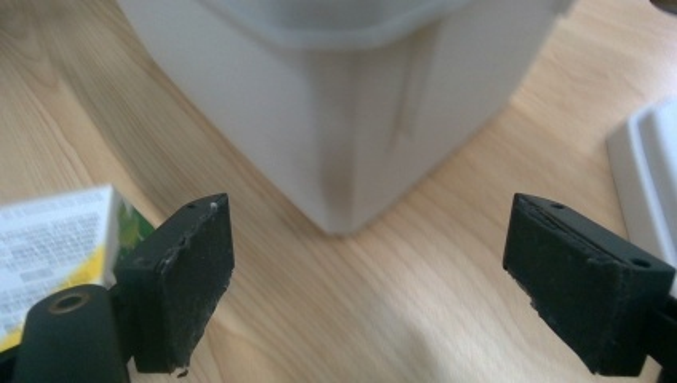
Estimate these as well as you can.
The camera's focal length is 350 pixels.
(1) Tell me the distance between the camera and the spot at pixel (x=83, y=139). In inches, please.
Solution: 8.5
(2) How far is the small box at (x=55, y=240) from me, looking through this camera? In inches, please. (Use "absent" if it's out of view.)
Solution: 5.0
